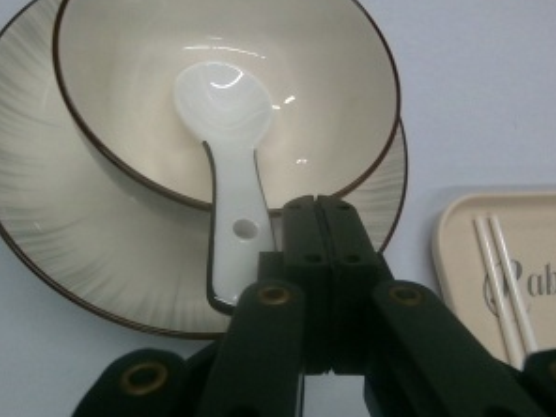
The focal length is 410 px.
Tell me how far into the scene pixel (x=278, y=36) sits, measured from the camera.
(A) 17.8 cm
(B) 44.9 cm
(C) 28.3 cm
A
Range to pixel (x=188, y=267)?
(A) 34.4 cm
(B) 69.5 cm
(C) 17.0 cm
C
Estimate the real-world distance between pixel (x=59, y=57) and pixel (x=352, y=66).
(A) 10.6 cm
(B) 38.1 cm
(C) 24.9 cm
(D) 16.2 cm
A
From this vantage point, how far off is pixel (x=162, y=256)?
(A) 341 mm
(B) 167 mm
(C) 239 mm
B
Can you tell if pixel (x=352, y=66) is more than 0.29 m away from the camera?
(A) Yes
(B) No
B
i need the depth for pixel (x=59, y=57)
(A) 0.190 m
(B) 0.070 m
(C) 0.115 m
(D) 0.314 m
C
